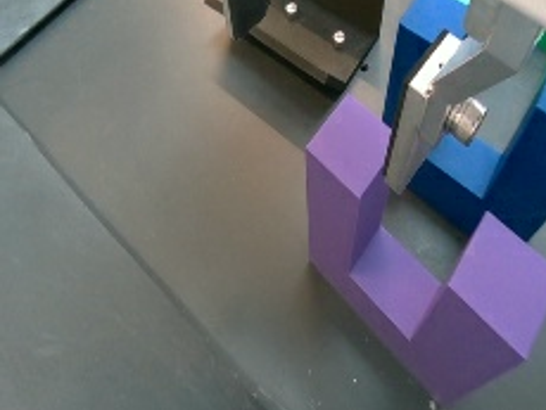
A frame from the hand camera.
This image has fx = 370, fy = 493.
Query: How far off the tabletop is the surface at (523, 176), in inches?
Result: ~2.6in
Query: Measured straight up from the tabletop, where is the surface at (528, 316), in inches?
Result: ~3.9in
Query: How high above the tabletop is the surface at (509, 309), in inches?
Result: ~3.9in
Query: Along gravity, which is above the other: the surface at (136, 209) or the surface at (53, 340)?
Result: the surface at (53, 340)
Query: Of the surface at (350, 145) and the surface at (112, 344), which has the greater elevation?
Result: the surface at (350, 145)
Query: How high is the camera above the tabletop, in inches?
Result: ~9.1in
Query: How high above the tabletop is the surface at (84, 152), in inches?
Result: ~0.0in
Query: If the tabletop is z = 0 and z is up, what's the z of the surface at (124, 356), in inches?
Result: ~1.5in
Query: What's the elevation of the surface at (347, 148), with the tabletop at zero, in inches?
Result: ~3.9in
